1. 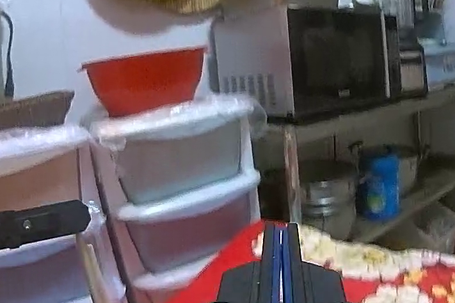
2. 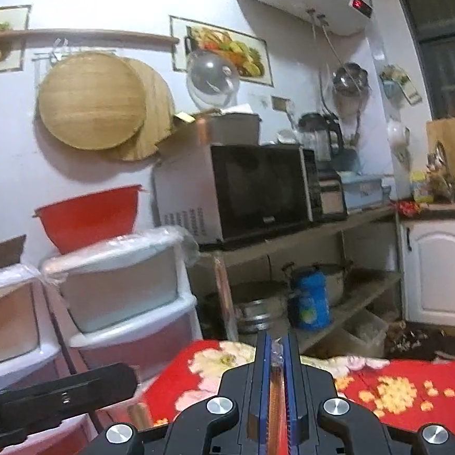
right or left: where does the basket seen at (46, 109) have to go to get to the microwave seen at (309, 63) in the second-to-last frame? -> right
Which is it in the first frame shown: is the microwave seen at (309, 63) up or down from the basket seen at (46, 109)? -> up
